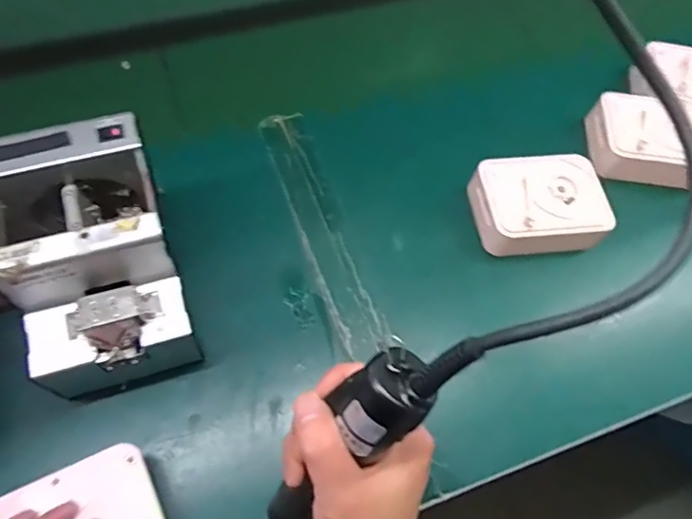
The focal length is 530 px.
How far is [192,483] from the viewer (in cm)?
45.2

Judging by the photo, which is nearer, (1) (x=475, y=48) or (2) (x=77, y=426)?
(2) (x=77, y=426)

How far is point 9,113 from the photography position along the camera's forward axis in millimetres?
665

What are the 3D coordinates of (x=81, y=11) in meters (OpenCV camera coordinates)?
(-0.426, -0.398, 0.832)

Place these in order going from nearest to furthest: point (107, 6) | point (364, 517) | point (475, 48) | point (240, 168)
point (364, 517)
point (240, 168)
point (475, 48)
point (107, 6)

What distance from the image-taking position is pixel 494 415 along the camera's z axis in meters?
0.786

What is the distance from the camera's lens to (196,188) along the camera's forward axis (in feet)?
1.770

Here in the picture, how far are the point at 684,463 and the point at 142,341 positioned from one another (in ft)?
4.251

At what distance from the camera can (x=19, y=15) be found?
784 mm

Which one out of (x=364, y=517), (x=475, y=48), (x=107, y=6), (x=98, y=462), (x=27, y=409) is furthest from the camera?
(x=107, y=6)

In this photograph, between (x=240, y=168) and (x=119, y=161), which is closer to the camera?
(x=119, y=161)

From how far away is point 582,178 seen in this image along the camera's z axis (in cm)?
57.4

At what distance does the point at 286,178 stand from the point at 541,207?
270mm

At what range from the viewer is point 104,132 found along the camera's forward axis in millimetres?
412

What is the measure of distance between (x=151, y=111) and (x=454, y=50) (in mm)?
431

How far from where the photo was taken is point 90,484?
1.266 ft

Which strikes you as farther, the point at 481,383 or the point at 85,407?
the point at 481,383

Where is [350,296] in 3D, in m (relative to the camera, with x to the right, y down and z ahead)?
(0.004, 0.037, 0.537)

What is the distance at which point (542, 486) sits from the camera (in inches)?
51.89

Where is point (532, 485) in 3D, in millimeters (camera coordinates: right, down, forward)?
(457, 554, 1327)

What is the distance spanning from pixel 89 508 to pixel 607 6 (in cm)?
43.8

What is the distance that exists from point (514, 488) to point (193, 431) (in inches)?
43.92

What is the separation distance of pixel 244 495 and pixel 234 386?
0.309ft
